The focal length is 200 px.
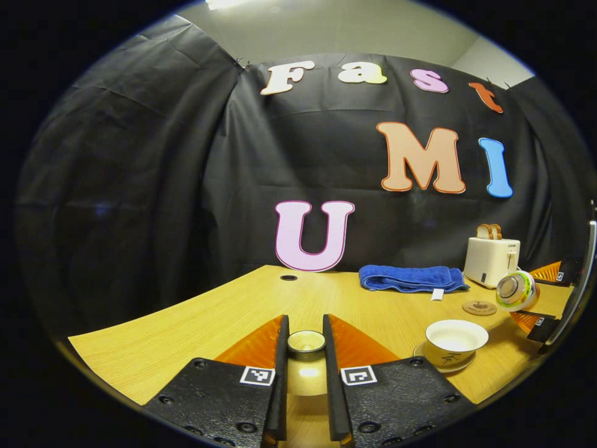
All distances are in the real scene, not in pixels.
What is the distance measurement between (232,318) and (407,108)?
3.219 ft

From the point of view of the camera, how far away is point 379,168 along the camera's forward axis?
0.657 m

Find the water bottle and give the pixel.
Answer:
[516, 290]

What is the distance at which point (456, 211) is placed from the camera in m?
0.540

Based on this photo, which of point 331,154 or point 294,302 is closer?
point 294,302

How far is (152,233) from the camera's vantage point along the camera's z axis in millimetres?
481

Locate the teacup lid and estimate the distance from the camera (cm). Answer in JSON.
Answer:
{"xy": [306, 341], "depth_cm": 10.9}

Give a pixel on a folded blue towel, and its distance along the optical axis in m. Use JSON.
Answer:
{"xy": [410, 278], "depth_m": 0.476}

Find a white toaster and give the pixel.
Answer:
[492, 261]

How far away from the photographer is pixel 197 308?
29.9cm

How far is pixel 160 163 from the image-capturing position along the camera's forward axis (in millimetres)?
495

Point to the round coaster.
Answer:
(479, 308)

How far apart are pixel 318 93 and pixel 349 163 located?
450 millimetres

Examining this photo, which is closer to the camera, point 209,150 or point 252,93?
point 209,150

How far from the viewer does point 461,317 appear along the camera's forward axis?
0.788ft

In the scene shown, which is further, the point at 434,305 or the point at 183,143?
the point at 183,143

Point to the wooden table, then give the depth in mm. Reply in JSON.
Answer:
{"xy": [189, 317], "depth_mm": 258}

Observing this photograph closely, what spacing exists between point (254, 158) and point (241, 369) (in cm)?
84.0

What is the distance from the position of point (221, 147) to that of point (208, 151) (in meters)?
0.055

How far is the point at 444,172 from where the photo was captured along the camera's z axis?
548 mm

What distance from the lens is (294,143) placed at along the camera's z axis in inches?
30.28

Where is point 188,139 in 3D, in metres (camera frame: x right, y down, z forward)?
(-0.408, -0.355, 0.592)

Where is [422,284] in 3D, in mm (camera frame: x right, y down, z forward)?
(332, 183, 437)
